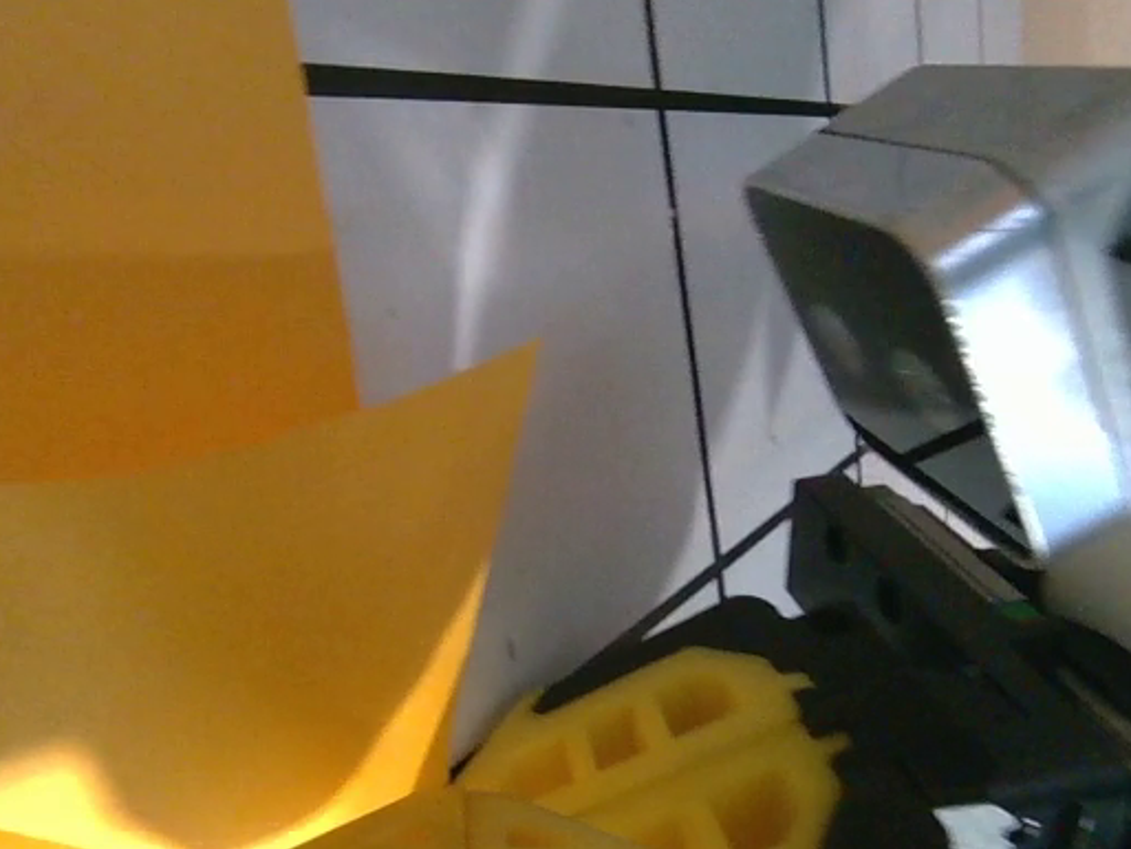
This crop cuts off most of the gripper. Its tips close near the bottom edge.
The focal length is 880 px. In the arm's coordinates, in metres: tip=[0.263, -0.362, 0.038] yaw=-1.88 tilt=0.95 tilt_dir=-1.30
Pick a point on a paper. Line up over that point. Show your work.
Paper: at (29, 316)
Going straight down, the gripper lands at: (315, 792)
Error right in the image: about -0.034 m
Error up in the image: about 0.054 m
Image right, in the arm's axes = (cos(yaw), sin(yaw)) = (cos(-1.88), sin(-1.88)) = (-0.304, -0.953)
Image up, in the arm's axes = (-sin(yaw), cos(yaw)) = (0.953, -0.304)
Move = error right * image right + error up * image up = -0.034 * (-0.304, -0.953) + 0.054 * (0.953, -0.304) = (0.062, 0.016) m
Goal = tip + move = (0.263, -0.362) + (0.062, 0.016) = (0.325, -0.346) m
Length of the move = sqrt(0.062^2 + 0.016^2) = 0.064 m
Lined up before the move (within 0.02 m)? 0.064 >= 0.02, so no
